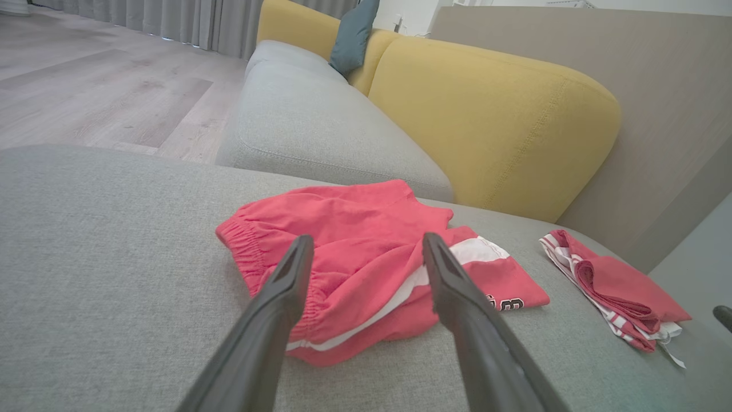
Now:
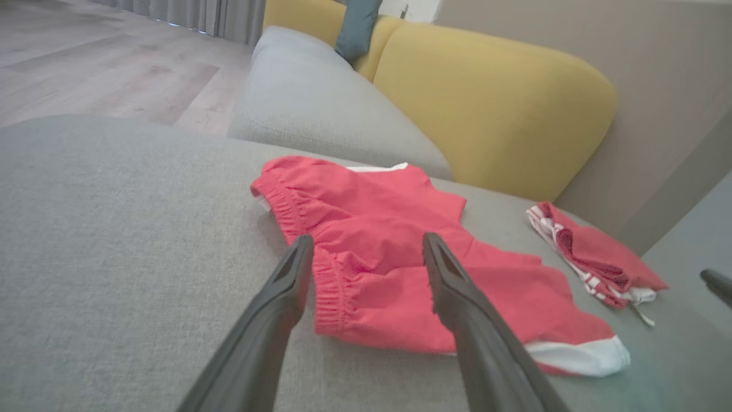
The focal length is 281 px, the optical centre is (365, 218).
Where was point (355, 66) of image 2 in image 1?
[350, 80]
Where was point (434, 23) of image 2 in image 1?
[429, 36]
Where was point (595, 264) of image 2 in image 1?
[619, 302]
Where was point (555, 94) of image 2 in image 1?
[560, 111]
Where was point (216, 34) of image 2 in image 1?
[210, 48]
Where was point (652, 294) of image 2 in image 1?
[677, 329]
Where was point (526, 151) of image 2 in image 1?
[531, 170]
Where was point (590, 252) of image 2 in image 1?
[612, 285]
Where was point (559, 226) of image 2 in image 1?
[577, 258]
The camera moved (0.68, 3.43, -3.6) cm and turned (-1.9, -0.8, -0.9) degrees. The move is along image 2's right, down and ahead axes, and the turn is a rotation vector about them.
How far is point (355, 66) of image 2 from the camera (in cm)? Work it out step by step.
In image 1: (350, 80)
Lens distortion: small
With the camera's turn undone = (350, 80) rotated by (1.9, 0.8, 0.9) degrees = (356, 68)
Disparity in y = 68 − 66 = 2 px, too small to triangulate
Depth ≈ 180.6 cm
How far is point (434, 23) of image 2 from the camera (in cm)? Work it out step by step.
In image 1: (429, 36)
Lens distortion: small
With the camera's turn undone = (429, 36) rotated by (1.9, 0.8, 0.9) degrees = (438, 23)
Disparity in x = 438 − 434 = 4 px, too small to triangulate
Depth ≈ 165.2 cm
